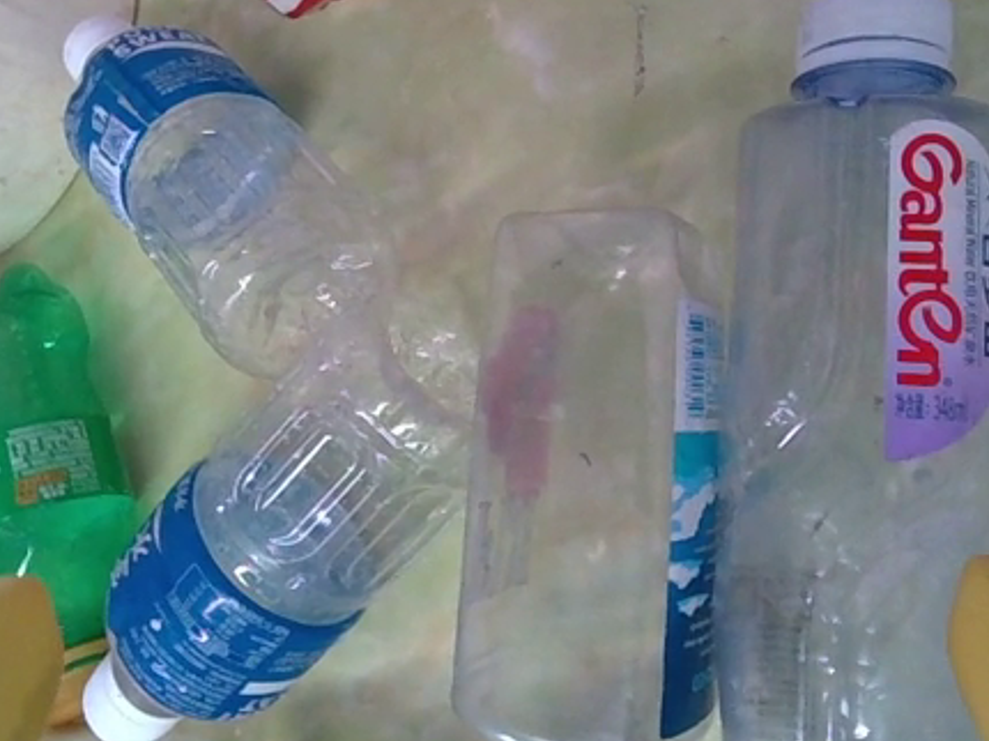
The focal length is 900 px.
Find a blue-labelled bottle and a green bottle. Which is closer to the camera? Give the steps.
Blue-labelled bottle: at (272, 247), depth ≈ 25.3 cm
Green bottle: at (31, 477), depth ≈ 29.8 cm
Compare the depths: 25.3 < 29.8
Closer to the camera: blue-labelled bottle
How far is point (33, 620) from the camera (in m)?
0.091
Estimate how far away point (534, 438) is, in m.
0.196
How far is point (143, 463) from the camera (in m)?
0.340
